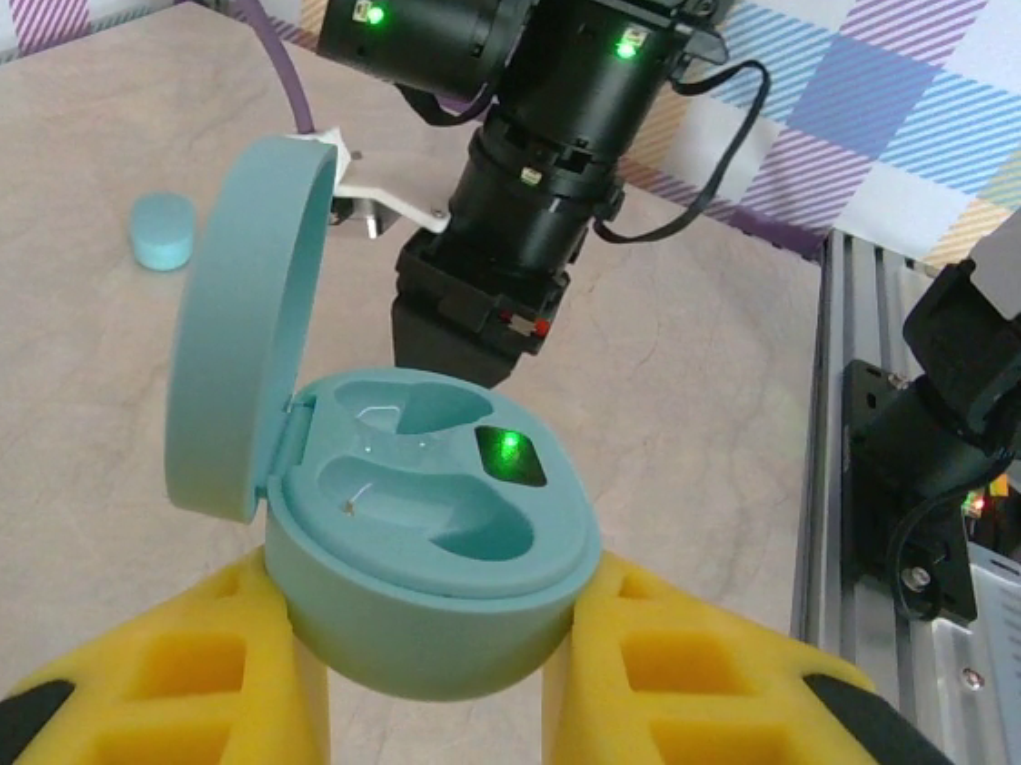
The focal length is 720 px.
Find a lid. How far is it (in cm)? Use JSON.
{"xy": [244, 329], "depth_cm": 7.6}
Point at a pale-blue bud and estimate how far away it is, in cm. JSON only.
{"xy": [164, 229], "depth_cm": 45.8}
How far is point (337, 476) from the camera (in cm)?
8.4
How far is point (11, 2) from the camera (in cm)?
62.6
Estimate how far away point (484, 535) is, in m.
0.083
